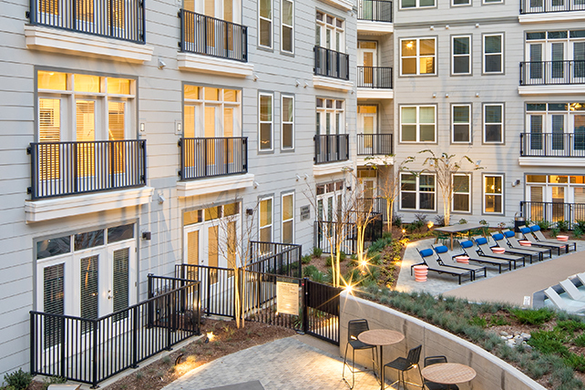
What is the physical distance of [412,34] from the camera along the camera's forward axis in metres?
33.8

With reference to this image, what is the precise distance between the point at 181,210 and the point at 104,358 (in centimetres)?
541

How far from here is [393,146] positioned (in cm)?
3384

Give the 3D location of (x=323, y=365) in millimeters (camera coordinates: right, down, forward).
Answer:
(708, 3618, 14270)

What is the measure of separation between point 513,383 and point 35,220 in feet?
30.4

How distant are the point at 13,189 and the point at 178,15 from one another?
675 cm

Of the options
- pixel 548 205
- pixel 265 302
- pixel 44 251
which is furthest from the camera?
pixel 548 205

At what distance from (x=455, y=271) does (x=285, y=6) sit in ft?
35.1

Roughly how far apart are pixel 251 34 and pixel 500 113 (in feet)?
50.7

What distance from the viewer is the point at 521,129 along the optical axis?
3122cm

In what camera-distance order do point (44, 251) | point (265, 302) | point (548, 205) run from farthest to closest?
1. point (548, 205)
2. point (265, 302)
3. point (44, 251)

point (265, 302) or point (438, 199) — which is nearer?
point (265, 302)

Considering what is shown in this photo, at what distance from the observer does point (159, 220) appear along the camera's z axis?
17.0 m

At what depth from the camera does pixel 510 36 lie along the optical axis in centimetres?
3144

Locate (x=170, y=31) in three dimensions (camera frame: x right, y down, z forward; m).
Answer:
(-2.97, -4.10, 17.45)

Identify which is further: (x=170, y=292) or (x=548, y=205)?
(x=548, y=205)

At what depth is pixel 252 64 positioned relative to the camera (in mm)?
21407

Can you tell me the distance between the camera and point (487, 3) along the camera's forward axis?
1258 inches

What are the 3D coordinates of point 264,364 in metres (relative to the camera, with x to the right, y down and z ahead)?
(-0.53, 3.57, 14.27)

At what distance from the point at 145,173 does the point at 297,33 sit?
10090 millimetres

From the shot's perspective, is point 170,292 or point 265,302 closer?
point 170,292

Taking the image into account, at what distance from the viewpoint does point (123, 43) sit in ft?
50.0

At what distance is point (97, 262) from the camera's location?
15.3 meters
